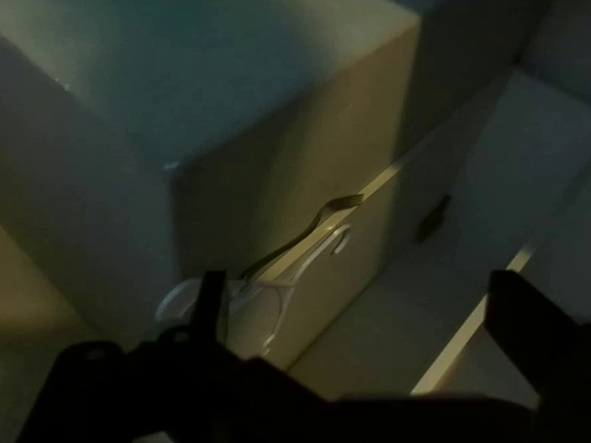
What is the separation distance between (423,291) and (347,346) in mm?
216

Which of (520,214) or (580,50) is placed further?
(520,214)

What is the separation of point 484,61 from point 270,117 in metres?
0.46

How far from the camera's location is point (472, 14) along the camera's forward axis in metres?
0.53

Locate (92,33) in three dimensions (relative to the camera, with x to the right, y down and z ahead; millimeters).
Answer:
(-151, -140, 354)

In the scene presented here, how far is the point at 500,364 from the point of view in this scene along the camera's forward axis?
37.73 inches

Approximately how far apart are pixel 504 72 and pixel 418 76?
1.173ft

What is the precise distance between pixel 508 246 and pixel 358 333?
364mm

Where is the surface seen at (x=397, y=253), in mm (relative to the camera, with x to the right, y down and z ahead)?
(214, 68, 1032)

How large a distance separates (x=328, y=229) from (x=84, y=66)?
12.36 inches

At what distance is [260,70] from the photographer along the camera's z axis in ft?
1.15

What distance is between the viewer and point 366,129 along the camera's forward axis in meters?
0.49

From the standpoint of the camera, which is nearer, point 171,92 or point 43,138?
point 171,92

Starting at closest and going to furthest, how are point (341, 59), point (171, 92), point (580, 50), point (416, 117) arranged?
point (171, 92) < point (341, 59) < point (416, 117) < point (580, 50)

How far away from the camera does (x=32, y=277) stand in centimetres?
92.9

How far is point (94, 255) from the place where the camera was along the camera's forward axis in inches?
20.53

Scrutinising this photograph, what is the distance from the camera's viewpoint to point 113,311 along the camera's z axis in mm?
615

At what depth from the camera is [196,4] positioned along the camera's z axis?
387 mm

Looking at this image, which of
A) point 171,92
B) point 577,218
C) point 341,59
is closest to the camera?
point 171,92

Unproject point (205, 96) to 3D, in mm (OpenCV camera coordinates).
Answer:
(-62, -85, 327)

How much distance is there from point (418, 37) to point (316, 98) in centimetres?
14.5

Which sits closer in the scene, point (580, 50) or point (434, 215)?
point (580, 50)

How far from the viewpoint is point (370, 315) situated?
3.178 ft
